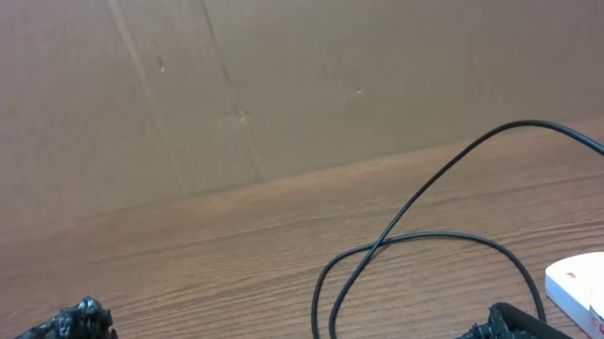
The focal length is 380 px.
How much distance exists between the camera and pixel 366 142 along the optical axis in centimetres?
61.6

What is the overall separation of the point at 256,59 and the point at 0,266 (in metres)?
0.554

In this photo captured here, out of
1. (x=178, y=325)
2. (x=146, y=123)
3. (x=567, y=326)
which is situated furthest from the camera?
(x=146, y=123)

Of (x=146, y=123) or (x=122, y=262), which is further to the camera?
(x=146, y=123)

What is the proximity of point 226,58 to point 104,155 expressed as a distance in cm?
29.2

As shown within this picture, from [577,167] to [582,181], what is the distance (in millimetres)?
35

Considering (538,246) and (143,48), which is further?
(143,48)

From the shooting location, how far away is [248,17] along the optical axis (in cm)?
56.4

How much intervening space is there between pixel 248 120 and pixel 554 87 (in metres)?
0.462

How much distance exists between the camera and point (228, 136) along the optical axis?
2.099 ft

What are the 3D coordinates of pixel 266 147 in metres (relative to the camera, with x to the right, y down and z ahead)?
(-0.059, -0.037, 0.639)

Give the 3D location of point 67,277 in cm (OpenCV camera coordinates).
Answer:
(-33.5, 15.4, 53.5)

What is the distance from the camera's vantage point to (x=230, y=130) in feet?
2.085

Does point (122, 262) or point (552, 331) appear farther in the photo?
point (122, 262)

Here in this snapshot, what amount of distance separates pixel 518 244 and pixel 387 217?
0.145m

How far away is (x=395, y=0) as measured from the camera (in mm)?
533

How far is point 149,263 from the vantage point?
51.1 centimetres

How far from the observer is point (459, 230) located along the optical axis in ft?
1.313

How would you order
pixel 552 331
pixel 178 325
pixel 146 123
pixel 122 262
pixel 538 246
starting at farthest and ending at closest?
pixel 146 123, pixel 122 262, pixel 178 325, pixel 538 246, pixel 552 331

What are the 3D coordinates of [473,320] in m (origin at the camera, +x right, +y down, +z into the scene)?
(0.135, 0.119, 0.295)

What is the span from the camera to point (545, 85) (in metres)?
0.552

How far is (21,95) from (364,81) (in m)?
0.579

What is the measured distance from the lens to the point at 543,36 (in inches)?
20.83
